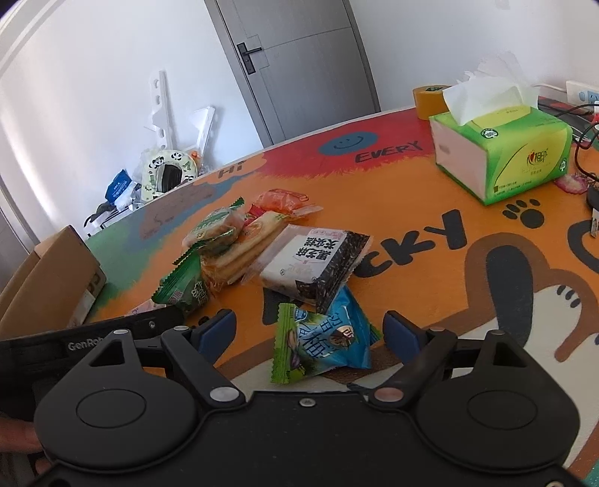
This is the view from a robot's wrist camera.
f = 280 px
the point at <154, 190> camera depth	154.6 cm
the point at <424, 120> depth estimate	40.3 cm
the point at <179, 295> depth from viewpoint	19.0 cm
